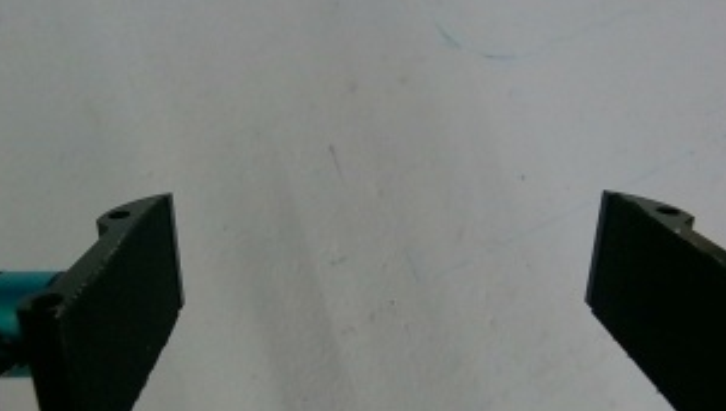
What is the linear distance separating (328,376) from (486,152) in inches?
4.42

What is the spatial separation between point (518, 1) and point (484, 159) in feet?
0.244

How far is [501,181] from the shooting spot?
22.6cm

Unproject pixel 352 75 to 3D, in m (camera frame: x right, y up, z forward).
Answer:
(-0.005, 0.053, 0.214)

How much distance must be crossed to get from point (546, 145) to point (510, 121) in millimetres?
19

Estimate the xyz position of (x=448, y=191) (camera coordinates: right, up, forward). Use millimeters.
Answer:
(35, 6, 220)

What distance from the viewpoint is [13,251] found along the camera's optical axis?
0.587 ft

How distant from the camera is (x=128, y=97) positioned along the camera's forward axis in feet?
0.631

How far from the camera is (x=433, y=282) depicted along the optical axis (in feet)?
0.707

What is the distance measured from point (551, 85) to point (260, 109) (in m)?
0.129

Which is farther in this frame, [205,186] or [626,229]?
[205,186]

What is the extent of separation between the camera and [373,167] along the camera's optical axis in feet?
0.698

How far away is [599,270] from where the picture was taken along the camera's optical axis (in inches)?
4.22

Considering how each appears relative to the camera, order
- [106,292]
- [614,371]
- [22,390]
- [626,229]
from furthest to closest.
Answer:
[614,371] → [22,390] → [626,229] → [106,292]

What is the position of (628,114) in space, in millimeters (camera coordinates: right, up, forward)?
(120, 42, 244)

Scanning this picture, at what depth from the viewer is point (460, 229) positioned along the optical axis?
0.220 metres

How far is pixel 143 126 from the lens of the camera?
193 mm

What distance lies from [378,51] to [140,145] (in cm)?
10.3

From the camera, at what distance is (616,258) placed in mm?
99

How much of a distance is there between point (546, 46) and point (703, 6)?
3.49 inches

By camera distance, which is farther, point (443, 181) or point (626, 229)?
point (443, 181)

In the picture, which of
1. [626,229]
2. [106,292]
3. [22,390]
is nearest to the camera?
[106,292]

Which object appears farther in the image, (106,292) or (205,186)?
(205,186)
